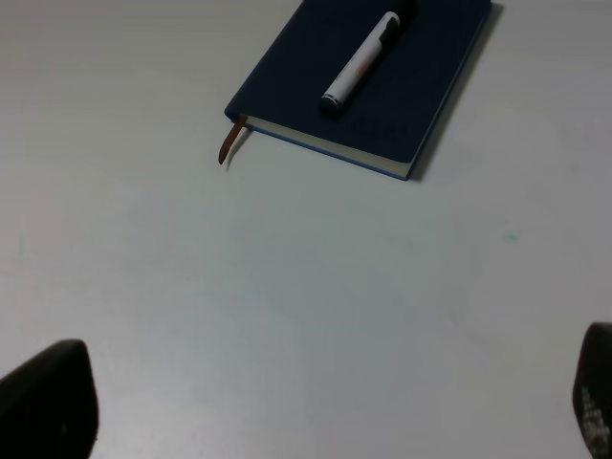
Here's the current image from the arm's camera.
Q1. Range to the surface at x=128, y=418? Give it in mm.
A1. 106

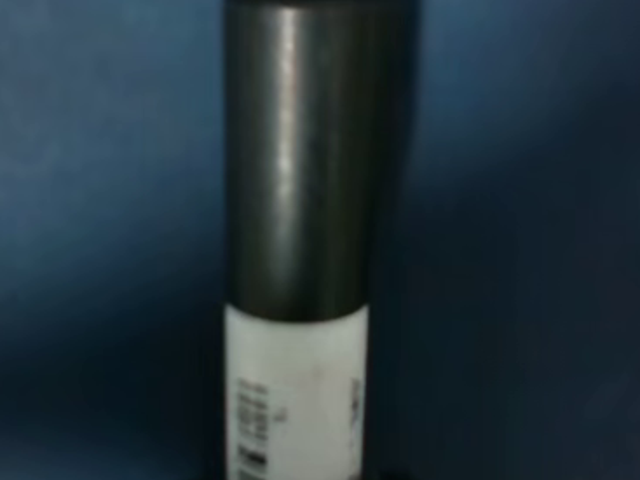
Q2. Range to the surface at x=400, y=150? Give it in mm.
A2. 111

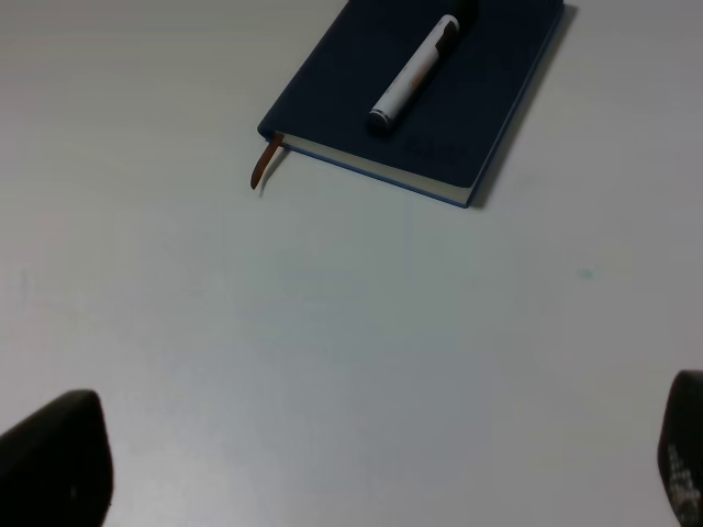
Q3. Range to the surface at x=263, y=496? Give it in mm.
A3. 333

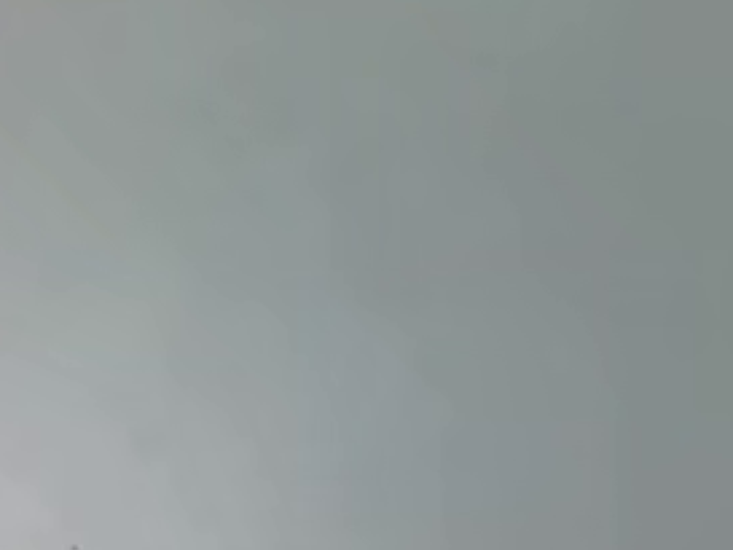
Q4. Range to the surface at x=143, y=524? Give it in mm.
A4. 375

